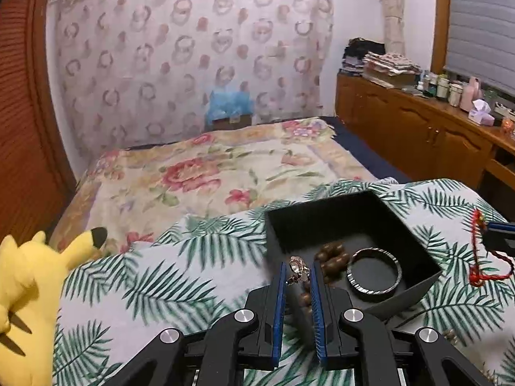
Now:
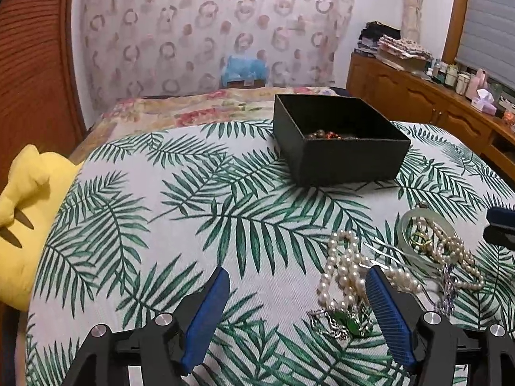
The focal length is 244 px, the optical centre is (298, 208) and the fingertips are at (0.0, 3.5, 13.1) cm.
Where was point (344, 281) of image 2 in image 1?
out of view
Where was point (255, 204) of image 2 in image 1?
[264, 382]
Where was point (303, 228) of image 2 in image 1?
out of view
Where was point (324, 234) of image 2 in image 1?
out of view
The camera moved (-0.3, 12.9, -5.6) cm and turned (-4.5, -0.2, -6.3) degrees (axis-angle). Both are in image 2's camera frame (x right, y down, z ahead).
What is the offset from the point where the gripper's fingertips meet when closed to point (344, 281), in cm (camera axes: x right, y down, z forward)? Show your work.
Same point in image 1: out of view, so can't triangulate
Depth by eye ~ 17.1 cm
Right of the camera ~ 3.4 cm
Down from the camera ~ 5.3 cm
From the fingertips = (right, down, depth) - fingertips = (3.4, 5.3, 17.1) - (0.0, 3.5, 13.1) = (3.4, 1.8, 4.0) cm
Between the fingers? no
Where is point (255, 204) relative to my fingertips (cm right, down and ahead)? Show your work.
Same point in image 1: (264, 382)
Lens distortion: too large to triangulate
Depth by eye ~ 22.6 cm
Right of the camera = (x - centre x) * depth / focal length = (255 - 298) * 22.6 / 244 = -4.0 cm
Down from the camera = (y - centre y) * depth / focal length = (204 - 208) * 22.6 / 244 = -0.4 cm
From the fingertips = (right, down, depth) - fingertips = (-4.0, -0.4, 22.6) - (0.0, 3.5, 13.1) = (-4.0, -3.9, 9.5) cm
Between the fingers? no
